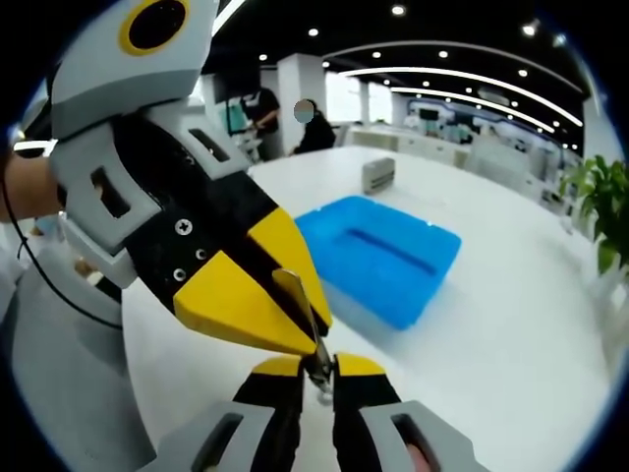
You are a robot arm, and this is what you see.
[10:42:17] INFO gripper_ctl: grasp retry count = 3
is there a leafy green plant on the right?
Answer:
yes, there is
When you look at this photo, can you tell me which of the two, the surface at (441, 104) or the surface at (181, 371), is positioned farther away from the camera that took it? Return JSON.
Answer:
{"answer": "surface at (441, 104)"}
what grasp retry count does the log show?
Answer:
the log shows a grasp retry count of 3.
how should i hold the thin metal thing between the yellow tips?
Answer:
grip it gently but firmly so it doesn't slip or bend.
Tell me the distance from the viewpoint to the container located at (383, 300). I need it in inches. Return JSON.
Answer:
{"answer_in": 6.8}
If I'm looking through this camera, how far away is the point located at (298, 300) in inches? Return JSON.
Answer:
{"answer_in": 2.6}
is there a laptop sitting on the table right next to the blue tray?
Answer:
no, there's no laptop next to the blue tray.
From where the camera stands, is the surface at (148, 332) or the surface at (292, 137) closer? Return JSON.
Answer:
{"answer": "surface at (148, 332)"}
